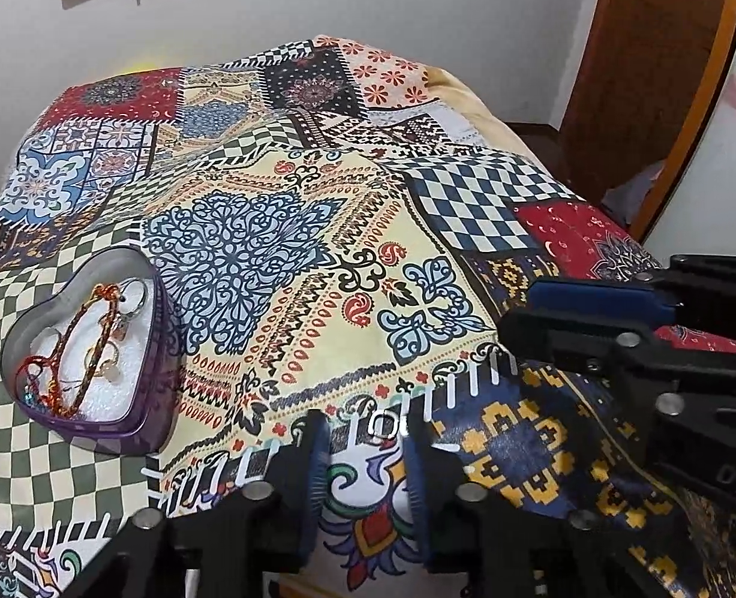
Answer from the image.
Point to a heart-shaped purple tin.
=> <90, 357>
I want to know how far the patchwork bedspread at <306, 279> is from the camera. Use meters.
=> 0.163 meters
